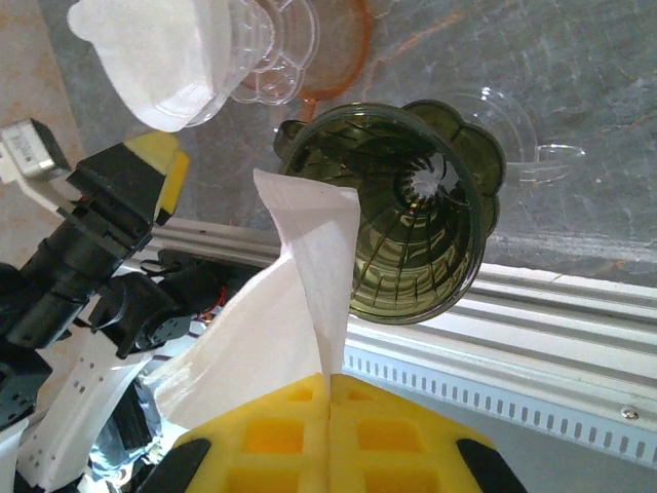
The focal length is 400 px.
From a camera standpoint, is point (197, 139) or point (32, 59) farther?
point (32, 59)

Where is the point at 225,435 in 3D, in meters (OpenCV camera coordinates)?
(-0.017, 0.031, 0.064)

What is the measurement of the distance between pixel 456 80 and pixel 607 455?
1.130 feet

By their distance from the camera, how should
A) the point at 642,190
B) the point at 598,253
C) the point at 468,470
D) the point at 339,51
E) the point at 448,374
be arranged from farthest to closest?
the point at 448,374, the point at 339,51, the point at 598,253, the point at 642,190, the point at 468,470

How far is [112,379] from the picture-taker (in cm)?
43.6

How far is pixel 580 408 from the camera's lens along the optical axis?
0.34 meters

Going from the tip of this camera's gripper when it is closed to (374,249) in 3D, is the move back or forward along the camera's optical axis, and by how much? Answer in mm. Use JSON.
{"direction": "forward", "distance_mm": 140}

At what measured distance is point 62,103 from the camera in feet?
2.12

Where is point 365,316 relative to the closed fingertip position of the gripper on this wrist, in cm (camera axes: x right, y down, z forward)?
(1.7, 0.4, 11.8)

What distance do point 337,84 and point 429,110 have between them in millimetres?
157

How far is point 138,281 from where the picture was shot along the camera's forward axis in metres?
0.45

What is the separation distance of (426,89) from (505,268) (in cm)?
16.0

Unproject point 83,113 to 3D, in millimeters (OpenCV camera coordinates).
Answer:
(-363, -189, 580)

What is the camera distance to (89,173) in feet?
0.91

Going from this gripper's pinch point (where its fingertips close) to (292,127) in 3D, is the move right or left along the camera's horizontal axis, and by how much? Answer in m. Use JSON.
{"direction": "left", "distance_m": 0.021}

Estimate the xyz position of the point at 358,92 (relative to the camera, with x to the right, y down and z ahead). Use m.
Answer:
(0.023, -0.130, 0.347)

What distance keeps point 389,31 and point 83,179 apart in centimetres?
25.5

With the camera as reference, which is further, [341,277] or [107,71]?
[107,71]

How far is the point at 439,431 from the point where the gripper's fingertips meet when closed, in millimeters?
33

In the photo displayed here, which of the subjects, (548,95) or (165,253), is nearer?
(548,95)

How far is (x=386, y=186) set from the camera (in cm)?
24.2

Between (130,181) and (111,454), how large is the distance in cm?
40.3

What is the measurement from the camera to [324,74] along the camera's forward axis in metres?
0.36

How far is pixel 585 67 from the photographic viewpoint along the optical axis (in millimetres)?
259

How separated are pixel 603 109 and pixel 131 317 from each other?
1.503 feet

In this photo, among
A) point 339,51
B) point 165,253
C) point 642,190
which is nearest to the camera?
point 642,190

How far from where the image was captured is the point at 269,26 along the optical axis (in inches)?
10.22
